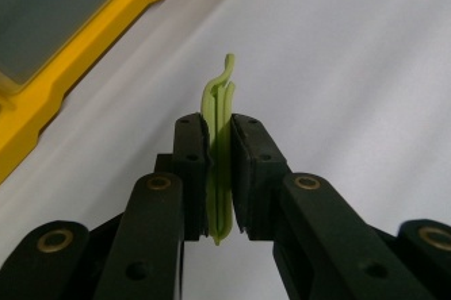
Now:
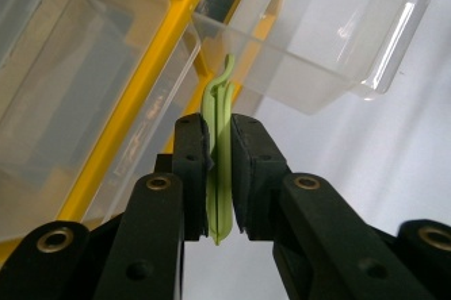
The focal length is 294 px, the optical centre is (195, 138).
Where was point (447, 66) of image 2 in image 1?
out of view
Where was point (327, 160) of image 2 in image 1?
[331, 93]
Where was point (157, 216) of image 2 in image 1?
on the gripper
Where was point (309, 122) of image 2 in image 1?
[311, 28]
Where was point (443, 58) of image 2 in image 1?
out of view
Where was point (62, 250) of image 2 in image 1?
on the gripper
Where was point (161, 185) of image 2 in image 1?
on the gripper
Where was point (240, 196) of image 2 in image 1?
on the gripper
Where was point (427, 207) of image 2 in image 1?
out of view
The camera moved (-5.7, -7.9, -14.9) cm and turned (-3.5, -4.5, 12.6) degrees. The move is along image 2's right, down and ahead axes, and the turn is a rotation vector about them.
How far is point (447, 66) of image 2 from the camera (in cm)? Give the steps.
Same point in image 1: out of view, so can't triangulate
Depth by eye ~ 30.9 cm
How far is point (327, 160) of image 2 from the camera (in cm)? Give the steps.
Same point in image 1: (331, 93)
Lens distortion: small
Without the rotation = (331, 93) rotated by (3.5, 4.5, -12.6) degrees = (346, 39)
Disparity in y = 39 - 160 = -121 px
Pixels from centre = 39 - 138 = -99 px
Depth = (focal length * move down - pixels from centre * move ahead) / disparity = (294 * (-7.9) - (-99) * (-14.9)) / (-121) = (-2322.6 - 1475.1) / (-121) = -3797.7 / (-121) = 31.4 cm
